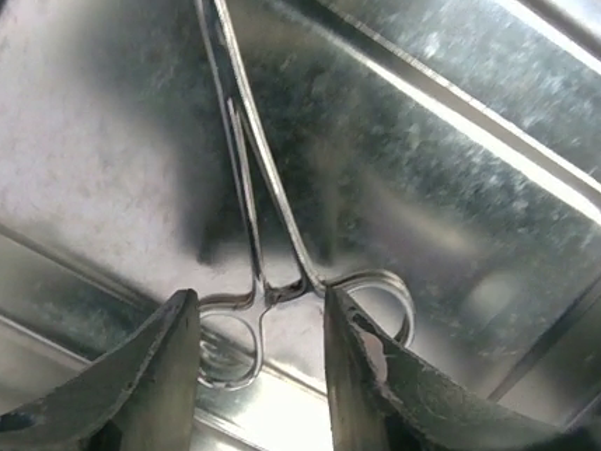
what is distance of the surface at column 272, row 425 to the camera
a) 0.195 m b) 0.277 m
a

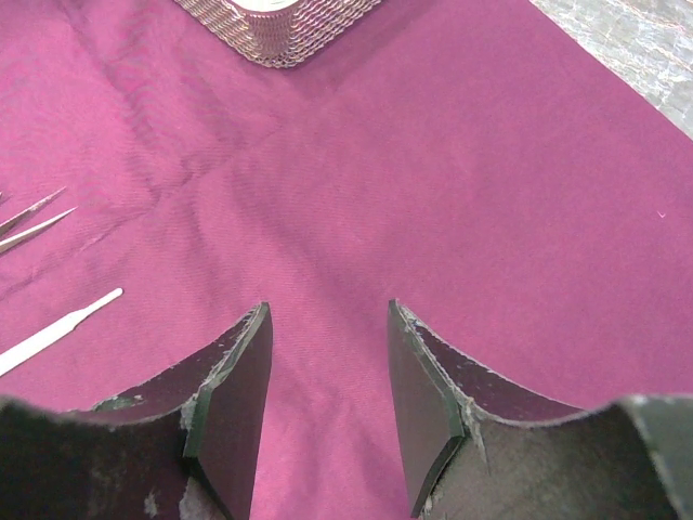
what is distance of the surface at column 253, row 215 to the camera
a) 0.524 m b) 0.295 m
b

